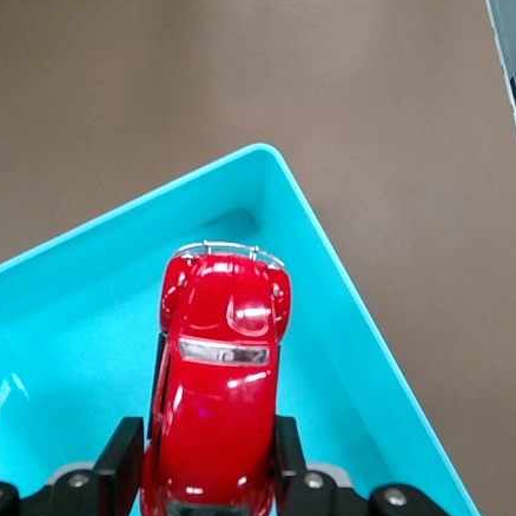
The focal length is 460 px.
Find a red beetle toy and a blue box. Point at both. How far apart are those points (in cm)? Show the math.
Red beetle toy: pixel (206, 494), depth: about 13.3 cm
Blue box: pixel (37, 351), depth: about 35.1 cm
Offset across the image: about 14.7 cm
Depth offset = 35.1 - 13.3 = 21.8 cm
Total distance = sqrt(offset across the image^2 + depth offset^2) = sqrt(14.7^2 + 21.8^2) = 26.3 cm
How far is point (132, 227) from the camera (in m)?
0.303
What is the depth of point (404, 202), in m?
0.402
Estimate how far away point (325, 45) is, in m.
0.412
